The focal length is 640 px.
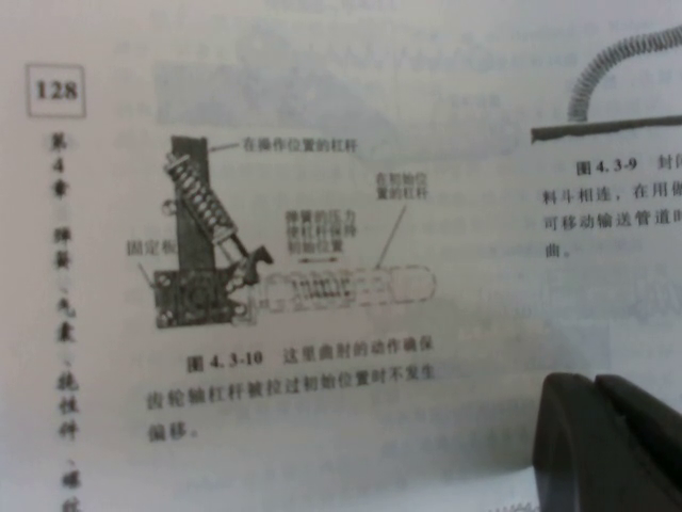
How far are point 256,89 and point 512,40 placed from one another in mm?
52

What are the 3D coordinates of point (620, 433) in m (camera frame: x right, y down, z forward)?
(0.039, 0.023, 0.090)

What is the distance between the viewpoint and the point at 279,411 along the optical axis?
115mm

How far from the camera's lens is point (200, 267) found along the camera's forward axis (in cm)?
11.5

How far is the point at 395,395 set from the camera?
119 mm

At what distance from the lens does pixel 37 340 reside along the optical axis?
112 mm

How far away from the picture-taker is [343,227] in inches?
4.70

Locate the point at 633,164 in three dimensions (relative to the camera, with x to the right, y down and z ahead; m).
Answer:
(0.060, -0.020, 0.131)

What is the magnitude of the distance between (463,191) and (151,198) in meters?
0.058

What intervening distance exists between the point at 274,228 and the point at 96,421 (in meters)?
0.046

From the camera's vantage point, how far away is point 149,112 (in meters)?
0.127

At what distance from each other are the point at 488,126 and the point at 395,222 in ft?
0.089

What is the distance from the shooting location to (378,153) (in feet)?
0.400

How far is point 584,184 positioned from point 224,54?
0.074 meters

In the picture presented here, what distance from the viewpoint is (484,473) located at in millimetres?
120

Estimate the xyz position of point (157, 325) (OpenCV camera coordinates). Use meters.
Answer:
(-0.031, 0.011, 0.113)

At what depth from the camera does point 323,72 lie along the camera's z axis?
0.400ft
